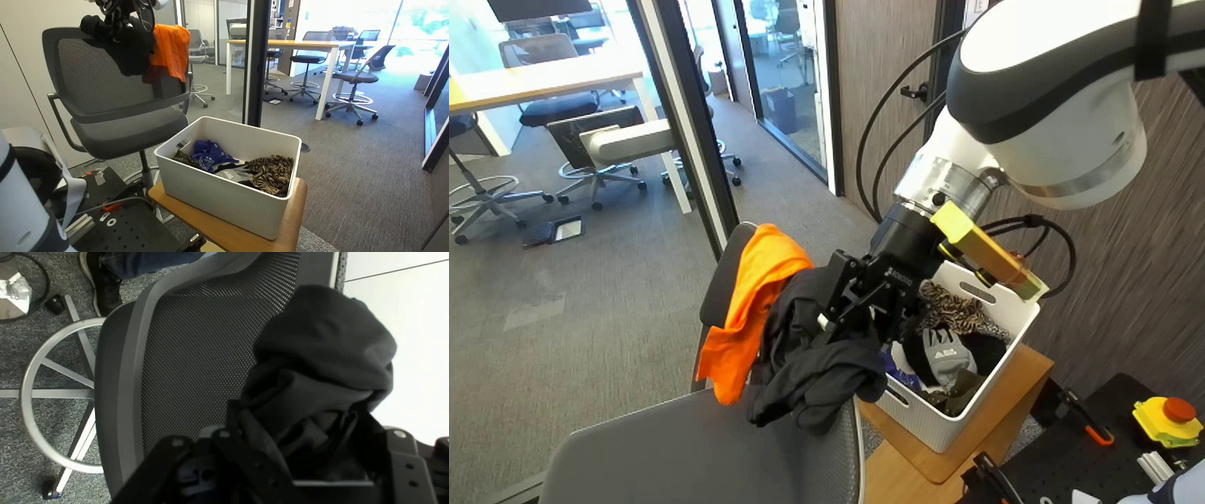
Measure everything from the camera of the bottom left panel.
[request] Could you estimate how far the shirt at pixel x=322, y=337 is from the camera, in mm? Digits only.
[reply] 131
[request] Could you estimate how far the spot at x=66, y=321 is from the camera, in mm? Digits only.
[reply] 1129
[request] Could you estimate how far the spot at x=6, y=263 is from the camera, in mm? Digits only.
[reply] 395
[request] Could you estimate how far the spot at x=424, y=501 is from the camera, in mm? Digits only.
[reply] 76
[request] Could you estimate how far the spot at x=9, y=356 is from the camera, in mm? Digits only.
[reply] 1021
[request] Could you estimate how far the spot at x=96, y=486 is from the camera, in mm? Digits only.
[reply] 1237
